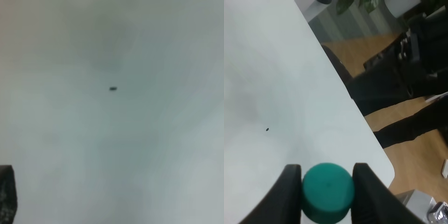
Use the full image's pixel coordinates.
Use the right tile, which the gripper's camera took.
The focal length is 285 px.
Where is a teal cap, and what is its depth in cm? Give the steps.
Position in the image: (328, 192)
Endpoints: (301, 192), (354, 196)
Size in pixels = √((354 − 301)² + (196 − 192)²) = 53 px
Real size ≈ 1.9 cm
Distance from the camera = focal length × real size / size in pixels = 285 × 1.9 / 53 = 10.2 cm
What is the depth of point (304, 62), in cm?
62.6
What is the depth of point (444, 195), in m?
2.49
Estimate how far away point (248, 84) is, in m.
0.47
